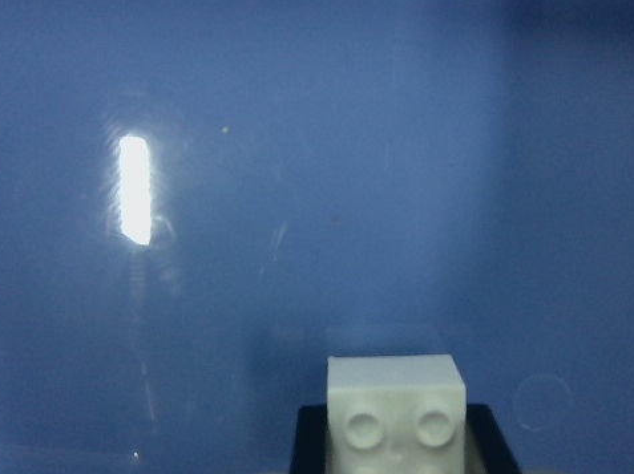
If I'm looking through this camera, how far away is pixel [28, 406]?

About 168 millimeters

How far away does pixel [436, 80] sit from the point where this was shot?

About 151 millimeters

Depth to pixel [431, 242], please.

About 159 millimeters

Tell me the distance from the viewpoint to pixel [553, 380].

About 165 millimeters

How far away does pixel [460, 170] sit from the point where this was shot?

About 155 millimeters

